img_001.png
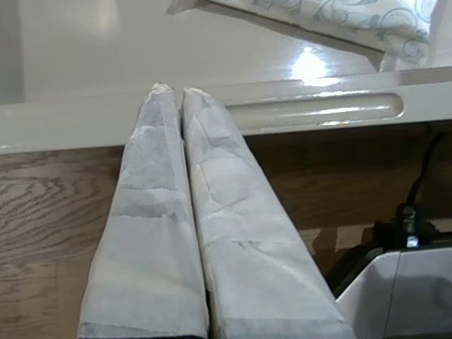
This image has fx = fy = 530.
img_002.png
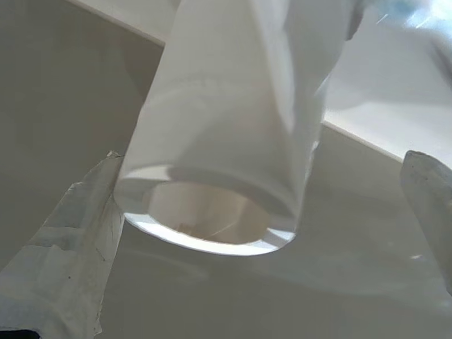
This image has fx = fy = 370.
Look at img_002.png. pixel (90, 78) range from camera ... 17 cm
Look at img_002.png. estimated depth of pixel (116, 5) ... 19 cm
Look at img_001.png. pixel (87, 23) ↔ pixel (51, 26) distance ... 3 cm
